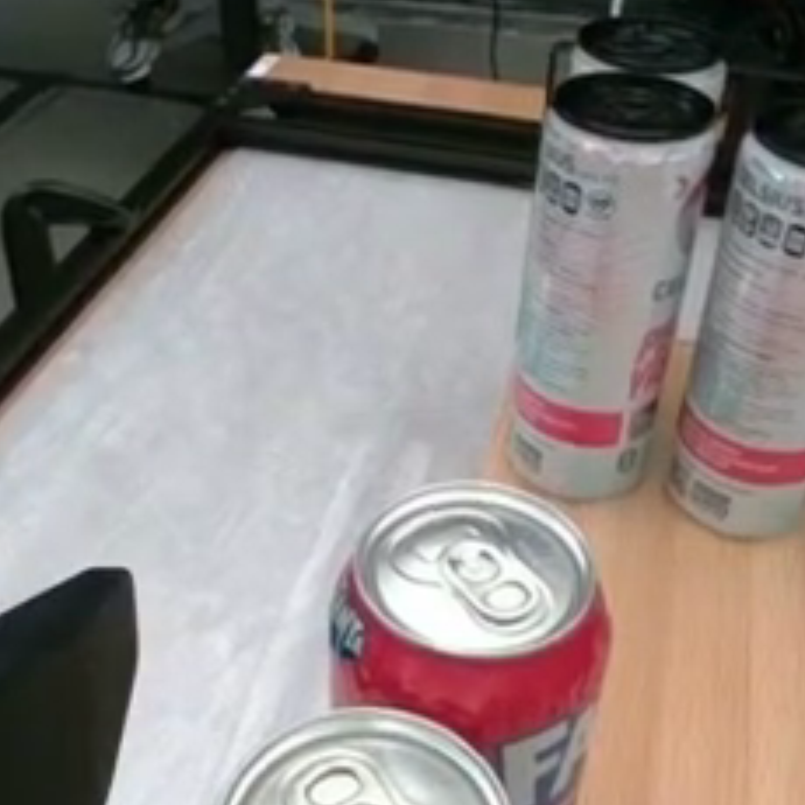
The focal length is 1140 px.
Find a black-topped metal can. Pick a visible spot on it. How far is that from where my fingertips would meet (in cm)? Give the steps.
Where the fingertips would meet: at (493, 616), depth ≈ 11.0 cm
Black-topped metal can: at (631, 131), depth ≈ 36.0 cm
Ahead = object depth − fingertip depth = 36.0 − 11.0 = 25.0 cm
Right of the fingertips ≈ 6.7 cm
Down from the fingertips ≈ -11.0 cm
Distance = √(ahead² + right² + down²) = √(25.0² + 6.7² + (-11.0)²) = 28.1 cm
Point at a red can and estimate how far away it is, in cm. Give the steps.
Location: (467, 610)
Opposite edges: (335, 645), (594, 705)
Span in the image = √((594 − 335)² + (705 − 645)²) = 266 px
True span ≈ 5.9 cm
Depth = focal length × true span ÷ span in the image = 1140 × 5.9 ÷ 266 = 25.3 cm
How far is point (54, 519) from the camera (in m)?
0.50
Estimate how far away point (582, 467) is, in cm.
43.6
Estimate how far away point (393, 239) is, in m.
0.70
